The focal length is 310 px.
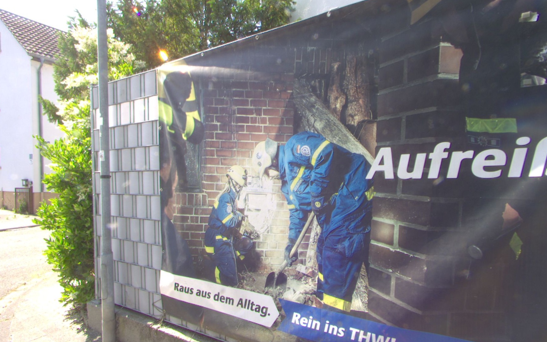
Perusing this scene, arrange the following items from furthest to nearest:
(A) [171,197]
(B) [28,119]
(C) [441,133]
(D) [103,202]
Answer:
(B) [28,119] > (D) [103,202] > (A) [171,197] > (C) [441,133]

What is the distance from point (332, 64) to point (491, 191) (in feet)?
2.99

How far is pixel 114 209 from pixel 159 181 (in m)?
0.65

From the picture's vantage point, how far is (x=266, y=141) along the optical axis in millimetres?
2018

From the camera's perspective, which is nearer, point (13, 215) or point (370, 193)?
point (370, 193)

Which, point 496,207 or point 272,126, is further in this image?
point 272,126

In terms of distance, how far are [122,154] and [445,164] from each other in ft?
8.47

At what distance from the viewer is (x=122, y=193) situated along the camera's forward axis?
280cm

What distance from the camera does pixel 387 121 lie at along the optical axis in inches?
59.5

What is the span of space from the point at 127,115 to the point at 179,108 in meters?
0.71

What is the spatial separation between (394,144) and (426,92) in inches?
10.5

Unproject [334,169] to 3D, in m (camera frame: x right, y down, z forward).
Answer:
(0.32, -0.01, 1.66)

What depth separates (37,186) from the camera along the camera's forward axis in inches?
517

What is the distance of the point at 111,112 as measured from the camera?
2.89 m

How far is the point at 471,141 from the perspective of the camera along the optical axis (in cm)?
139

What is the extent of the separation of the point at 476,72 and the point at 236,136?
4.52 feet

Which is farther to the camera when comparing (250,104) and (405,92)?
(250,104)

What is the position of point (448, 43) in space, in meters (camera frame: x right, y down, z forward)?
(0.74, -0.52, 1.34)

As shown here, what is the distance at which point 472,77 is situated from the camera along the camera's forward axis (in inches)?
56.2

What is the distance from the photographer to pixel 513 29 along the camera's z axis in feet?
4.28

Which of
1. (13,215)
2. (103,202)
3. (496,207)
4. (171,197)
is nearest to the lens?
(496,207)

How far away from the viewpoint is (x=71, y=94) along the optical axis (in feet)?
16.0

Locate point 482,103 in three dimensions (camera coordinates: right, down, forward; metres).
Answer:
(0.88, -0.27, 1.33)
